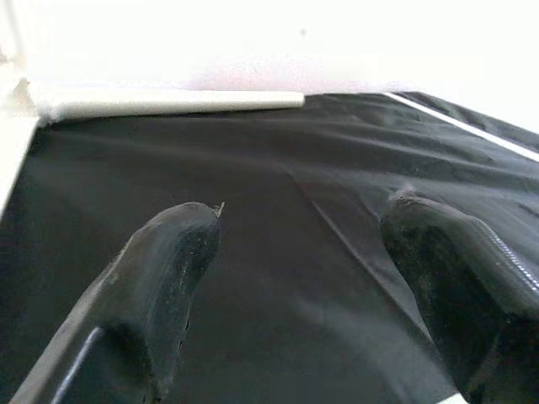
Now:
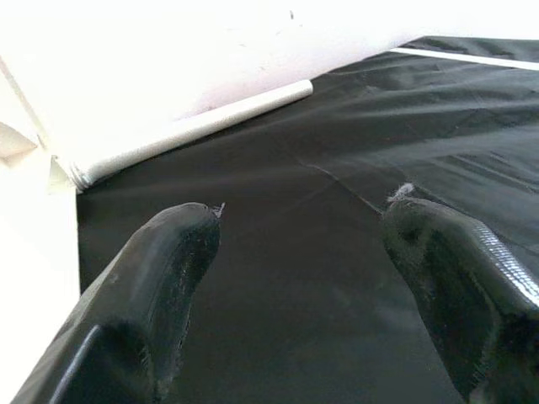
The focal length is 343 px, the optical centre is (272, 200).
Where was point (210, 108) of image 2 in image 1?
[201, 88]
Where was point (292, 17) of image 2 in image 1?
[304, 34]
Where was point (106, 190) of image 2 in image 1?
[72, 132]
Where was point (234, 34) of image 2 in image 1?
[244, 28]
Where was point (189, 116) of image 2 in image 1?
[177, 91]
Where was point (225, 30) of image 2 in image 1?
[236, 22]
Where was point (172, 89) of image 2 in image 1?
[168, 60]
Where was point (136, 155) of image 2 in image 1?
[114, 108]
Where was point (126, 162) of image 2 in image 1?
[101, 112]
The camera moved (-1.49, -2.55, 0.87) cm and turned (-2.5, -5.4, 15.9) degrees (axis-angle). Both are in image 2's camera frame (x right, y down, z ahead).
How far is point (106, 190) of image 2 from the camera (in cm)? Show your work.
Match in image 1: (72, 132)
Lens distortion: small
Corrected for the turn = (72, 132) rotated by (2.5, 5.4, -15.9) degrees = (100, 171)
Shift in y = 171 - 190 = -19 px
Pixels from centre = 171 - 200 = -29 px
Depth = (focal length * move down - pixels from centre * move ahead) / shift = (343 * (-2.55) - (-29) * 0.87) / (-19) = (-874.65 - (-25.23)) / (-19) = -849.42 / (-19) = 44.7 cm
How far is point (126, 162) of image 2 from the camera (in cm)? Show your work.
Match in image 1: (101, 112)
Lens distortion: small
Corrected for the turn = (101, 112) rotated by (2.5, 5.4, -15.9) degrees = (119, 145)
Shift in y = 145 - 162 = -17 px
Pixels from centre = 145 - 200 = -55 px
Depth = (focal length * move down - pixels from centre * move ahead) / shift = (343 * (-2.55) - (-55) * 0.87) / (-17) = (-874.65 - (-47.85)) / (-17) = -826.8 / (-17) = 48.6 cm
